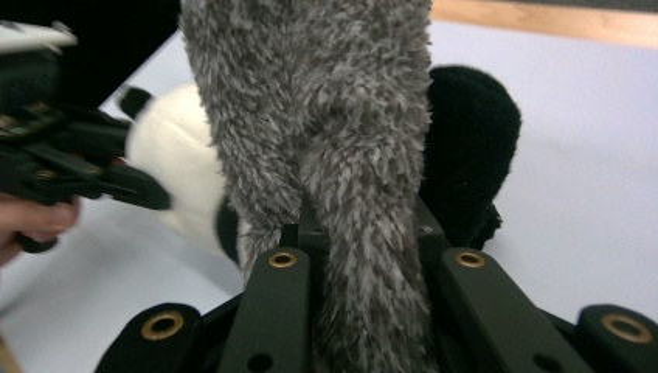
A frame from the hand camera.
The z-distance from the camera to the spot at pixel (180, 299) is 28.8 centimeters.
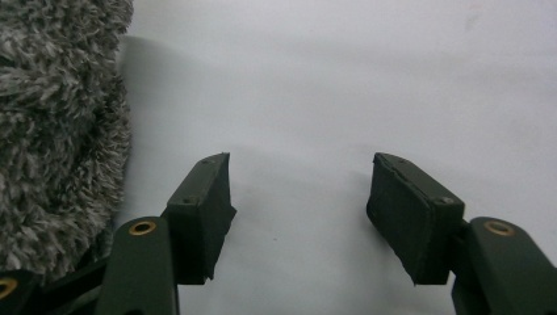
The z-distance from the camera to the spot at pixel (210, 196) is 7.8 centimeters.
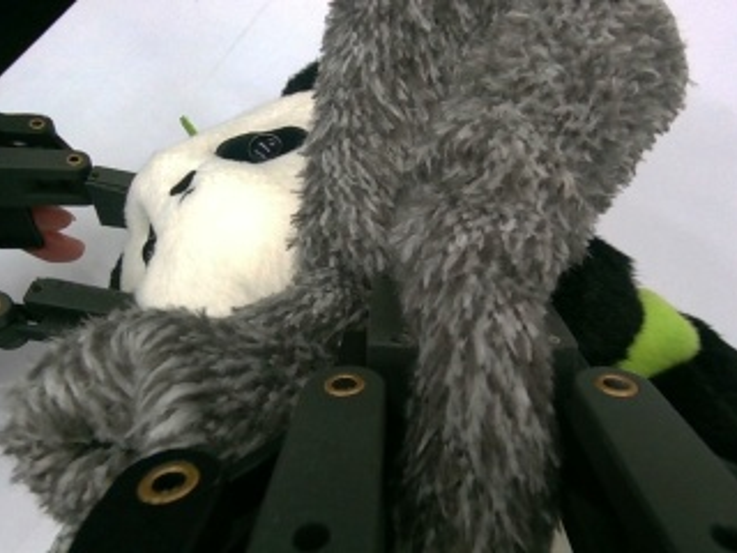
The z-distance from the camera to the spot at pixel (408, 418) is 7.5 centimeters.
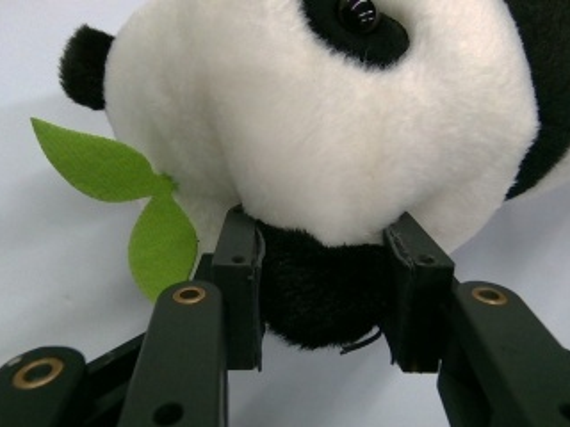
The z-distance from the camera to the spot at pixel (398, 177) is 9.9 centimeters.
